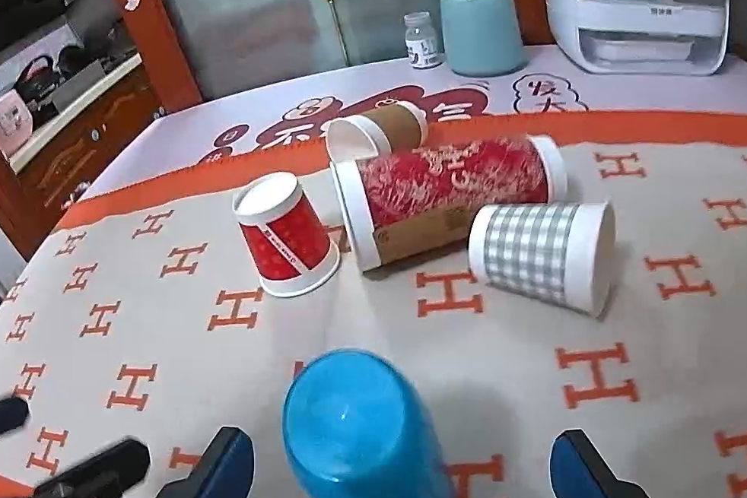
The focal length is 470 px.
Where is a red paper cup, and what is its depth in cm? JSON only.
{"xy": [286, 237], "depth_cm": 33.8}
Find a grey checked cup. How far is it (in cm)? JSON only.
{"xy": [541, 252], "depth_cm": 27.6}
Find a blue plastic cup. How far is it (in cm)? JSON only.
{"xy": [370, 454], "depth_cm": 16.0}
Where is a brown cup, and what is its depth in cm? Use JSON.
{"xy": [377, 131], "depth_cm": 41.4}
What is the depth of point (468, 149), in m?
0.331
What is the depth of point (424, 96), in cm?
58.8
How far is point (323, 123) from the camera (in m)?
0.594
